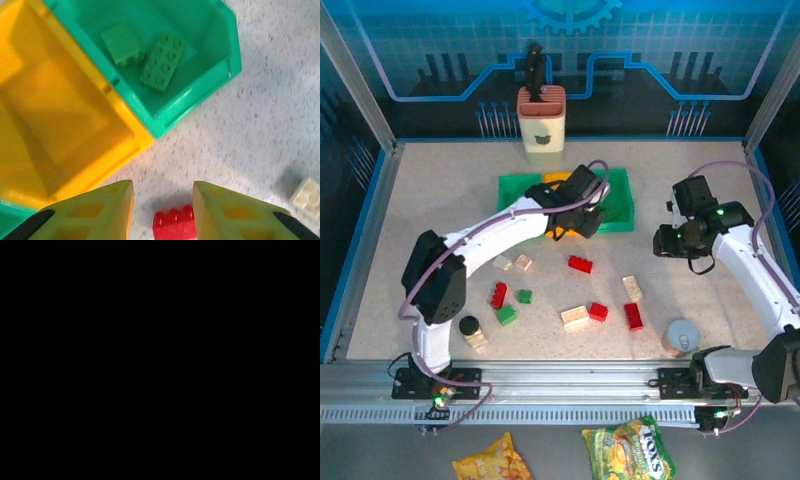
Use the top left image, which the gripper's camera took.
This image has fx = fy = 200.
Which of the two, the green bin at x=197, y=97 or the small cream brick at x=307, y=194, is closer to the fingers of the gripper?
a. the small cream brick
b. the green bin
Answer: b
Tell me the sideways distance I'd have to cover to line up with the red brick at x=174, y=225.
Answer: right: 0.5 in
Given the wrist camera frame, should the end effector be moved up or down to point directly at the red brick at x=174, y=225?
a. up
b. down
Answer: b
